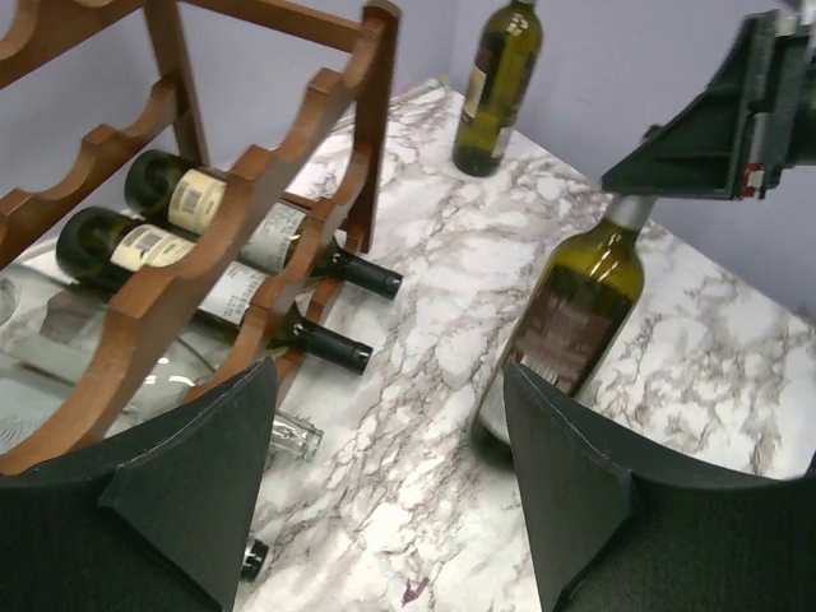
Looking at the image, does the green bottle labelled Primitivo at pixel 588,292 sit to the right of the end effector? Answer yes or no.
Yes.
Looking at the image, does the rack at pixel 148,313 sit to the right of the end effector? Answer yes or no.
No.
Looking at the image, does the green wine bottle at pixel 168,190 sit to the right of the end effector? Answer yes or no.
No.
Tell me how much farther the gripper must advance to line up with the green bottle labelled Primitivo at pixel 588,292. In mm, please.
151mm.
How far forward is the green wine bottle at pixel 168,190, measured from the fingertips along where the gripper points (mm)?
334mm.
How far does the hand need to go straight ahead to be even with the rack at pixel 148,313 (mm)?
49mm.
